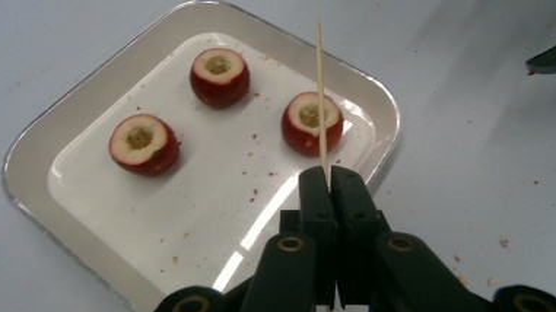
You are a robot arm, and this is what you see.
**how wide would u say the cored fruit at pixel (221, 72) is**
2.9 centimeters.

